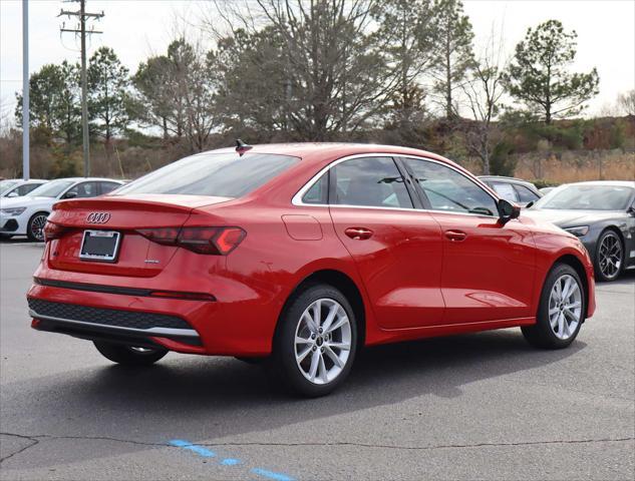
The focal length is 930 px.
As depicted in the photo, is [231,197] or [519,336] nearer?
[231,197]

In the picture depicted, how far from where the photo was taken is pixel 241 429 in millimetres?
5180

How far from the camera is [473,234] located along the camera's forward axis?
6.90 meters

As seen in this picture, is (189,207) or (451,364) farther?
(451,364)

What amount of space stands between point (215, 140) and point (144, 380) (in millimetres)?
35700

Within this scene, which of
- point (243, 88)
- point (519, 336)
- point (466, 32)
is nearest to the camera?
point (519, 336)

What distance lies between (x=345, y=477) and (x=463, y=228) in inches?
114

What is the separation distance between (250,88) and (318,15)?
12.5 feet

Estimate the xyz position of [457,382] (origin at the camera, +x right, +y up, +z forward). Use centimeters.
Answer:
(97, -98, 645)

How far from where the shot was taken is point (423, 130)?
39719 millimetres

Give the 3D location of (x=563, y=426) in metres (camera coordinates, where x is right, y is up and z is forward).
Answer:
(1.41, -1.06, 5.34)

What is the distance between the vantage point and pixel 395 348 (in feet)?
25.6

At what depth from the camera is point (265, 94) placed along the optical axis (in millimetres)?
35656

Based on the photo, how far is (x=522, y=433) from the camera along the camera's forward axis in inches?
204

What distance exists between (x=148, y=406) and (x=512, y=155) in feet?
147

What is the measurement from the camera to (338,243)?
5.89 metres

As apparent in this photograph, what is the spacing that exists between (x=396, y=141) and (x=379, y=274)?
1281 inches

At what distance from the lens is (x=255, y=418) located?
213 inches

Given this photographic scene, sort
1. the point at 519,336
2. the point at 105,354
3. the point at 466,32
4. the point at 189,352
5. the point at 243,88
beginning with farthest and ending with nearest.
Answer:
1. the point at 466,32
2. the point at 243,88
3. the point at 519,336
4. the point at 105,354
5. the point at 189,352

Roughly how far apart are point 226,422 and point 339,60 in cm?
3138

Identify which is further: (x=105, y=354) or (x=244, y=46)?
(x=244, y=46)

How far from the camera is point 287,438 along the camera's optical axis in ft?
16.4

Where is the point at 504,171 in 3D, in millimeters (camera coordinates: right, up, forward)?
(9185, 3383, 45969)
